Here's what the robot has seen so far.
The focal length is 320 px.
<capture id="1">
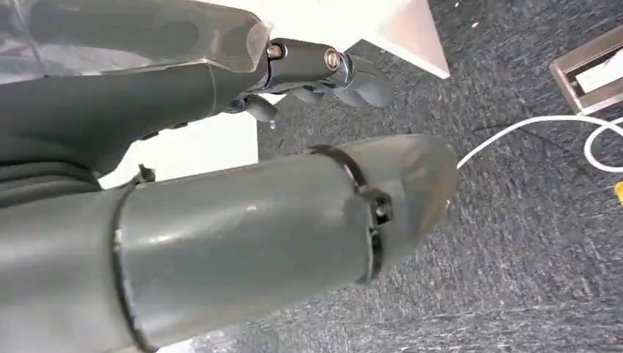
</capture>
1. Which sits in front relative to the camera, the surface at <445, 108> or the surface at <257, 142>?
the surface at <445, 108>
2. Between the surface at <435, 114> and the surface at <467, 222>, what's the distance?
0.260 metres
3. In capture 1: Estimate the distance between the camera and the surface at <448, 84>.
0.733 metres
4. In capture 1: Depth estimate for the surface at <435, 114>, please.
0.737 metres
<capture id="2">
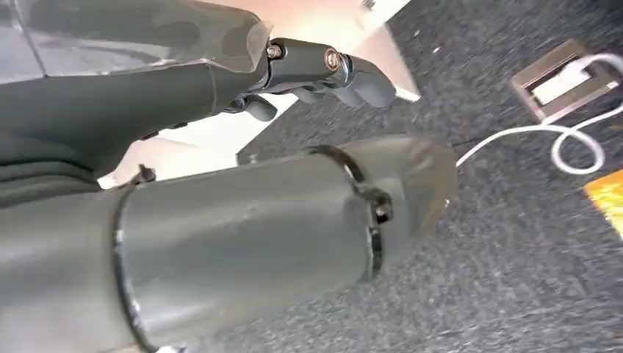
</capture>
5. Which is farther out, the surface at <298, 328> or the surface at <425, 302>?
the surface at <298, 328>
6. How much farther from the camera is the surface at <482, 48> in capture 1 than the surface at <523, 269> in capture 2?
0.127 metres
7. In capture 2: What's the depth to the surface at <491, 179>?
0.632 metres
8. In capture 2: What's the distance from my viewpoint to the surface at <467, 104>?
0.696 metres
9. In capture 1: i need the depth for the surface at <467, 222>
0.636 metres
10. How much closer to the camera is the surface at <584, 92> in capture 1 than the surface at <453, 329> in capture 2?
0.084 metres
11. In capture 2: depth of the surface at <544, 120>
0.586 metres
